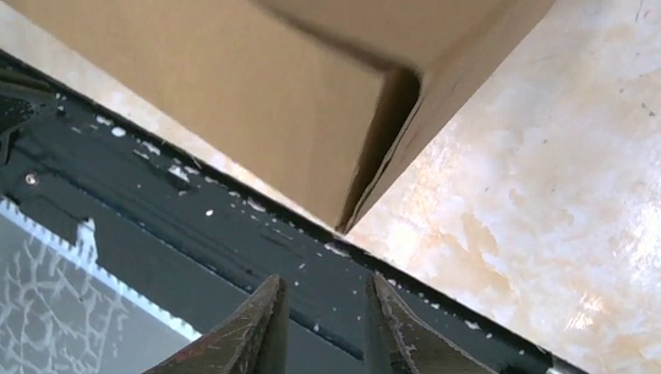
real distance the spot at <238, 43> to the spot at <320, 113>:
2.9 cm
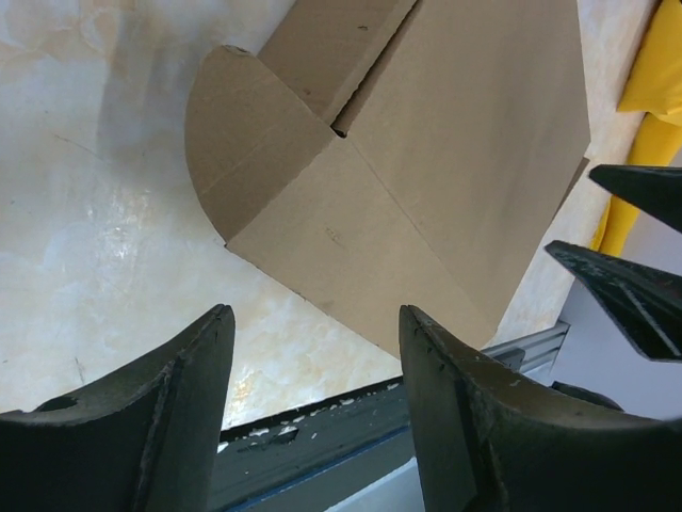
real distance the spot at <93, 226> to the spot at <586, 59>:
48.8 cm
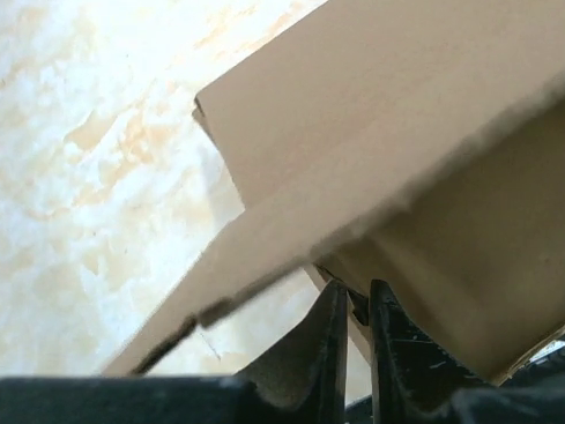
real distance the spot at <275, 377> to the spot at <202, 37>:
33.7 cm
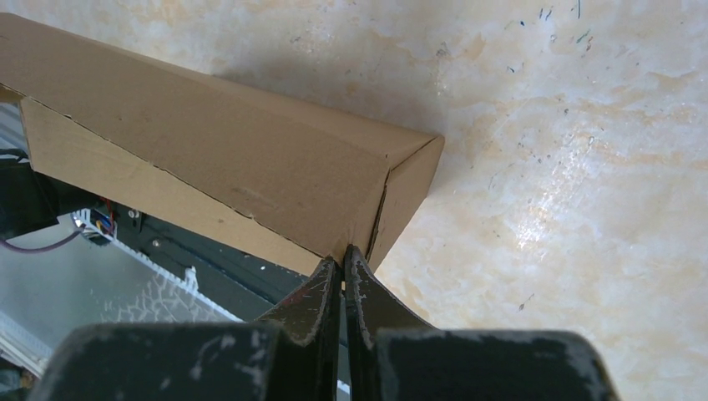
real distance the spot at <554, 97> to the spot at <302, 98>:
22.5 cm
